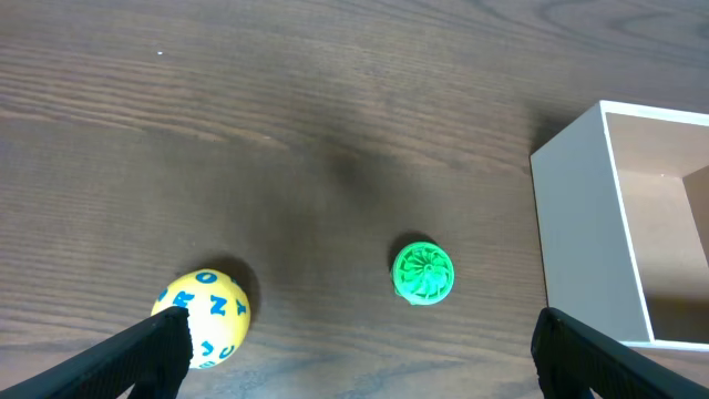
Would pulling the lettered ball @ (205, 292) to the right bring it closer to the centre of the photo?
Yes
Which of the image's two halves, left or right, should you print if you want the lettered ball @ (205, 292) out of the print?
Right
